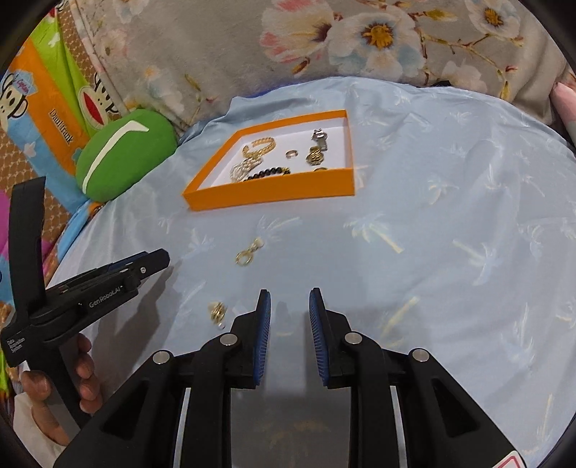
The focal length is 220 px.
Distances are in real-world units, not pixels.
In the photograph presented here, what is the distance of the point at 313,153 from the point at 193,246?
0.613ft

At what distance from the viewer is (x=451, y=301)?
4.53 inches

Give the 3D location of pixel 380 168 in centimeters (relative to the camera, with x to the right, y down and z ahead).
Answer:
(10.5, -8.4, 23.1)

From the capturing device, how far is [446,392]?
0.045 m

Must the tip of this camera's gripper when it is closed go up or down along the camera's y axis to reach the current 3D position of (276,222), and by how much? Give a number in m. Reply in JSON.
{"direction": "up", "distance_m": 0.056}

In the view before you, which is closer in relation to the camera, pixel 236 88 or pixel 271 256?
pixel 271 256

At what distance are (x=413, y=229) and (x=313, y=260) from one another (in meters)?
0.089

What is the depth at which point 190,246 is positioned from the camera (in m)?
0.227

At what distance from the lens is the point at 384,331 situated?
0.389ft

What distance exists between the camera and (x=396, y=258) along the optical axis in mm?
152

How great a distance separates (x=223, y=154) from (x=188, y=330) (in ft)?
0.944

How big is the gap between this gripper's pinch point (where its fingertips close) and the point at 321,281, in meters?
0.036

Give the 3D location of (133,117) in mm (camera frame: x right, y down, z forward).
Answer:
(-497, -399, 496)

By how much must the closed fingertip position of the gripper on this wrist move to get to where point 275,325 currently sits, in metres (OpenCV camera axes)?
(-0.010, 0.020, 0.013)

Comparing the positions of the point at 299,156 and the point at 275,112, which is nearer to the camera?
the point at 299,156

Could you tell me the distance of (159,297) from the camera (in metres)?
0.186

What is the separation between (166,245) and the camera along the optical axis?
0.241m

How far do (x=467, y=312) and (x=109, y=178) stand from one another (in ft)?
2.438

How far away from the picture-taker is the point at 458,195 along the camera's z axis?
0.171 m

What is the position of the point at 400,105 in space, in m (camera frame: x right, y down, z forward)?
(0.195, -0.240, 0.302)

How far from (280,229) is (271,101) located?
364 mm

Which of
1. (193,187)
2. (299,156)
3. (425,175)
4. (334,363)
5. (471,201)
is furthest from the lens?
(299,156)

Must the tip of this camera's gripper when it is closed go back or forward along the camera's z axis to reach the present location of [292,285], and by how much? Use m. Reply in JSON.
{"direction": "forward", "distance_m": 0.032}

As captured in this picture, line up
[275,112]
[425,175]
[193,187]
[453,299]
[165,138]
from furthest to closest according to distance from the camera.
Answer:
[165,138]
[275,112]
[193,187]
[425,175]
[453,299]

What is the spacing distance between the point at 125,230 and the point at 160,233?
0.391ft

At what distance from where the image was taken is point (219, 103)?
19.83 inches

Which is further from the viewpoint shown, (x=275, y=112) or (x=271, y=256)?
(x=275, y=112)
